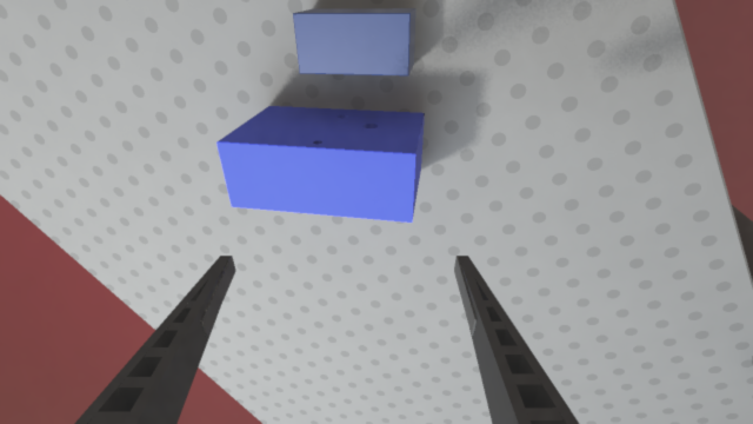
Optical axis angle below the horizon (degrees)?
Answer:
57
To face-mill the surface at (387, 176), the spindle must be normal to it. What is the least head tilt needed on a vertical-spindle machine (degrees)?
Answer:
0
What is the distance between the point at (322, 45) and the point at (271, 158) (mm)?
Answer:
75
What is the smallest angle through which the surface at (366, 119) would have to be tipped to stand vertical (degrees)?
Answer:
1
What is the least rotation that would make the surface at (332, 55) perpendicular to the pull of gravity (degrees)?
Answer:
0
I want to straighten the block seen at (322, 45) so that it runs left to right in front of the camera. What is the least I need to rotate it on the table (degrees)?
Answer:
1
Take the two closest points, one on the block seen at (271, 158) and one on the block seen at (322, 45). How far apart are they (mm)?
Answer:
32
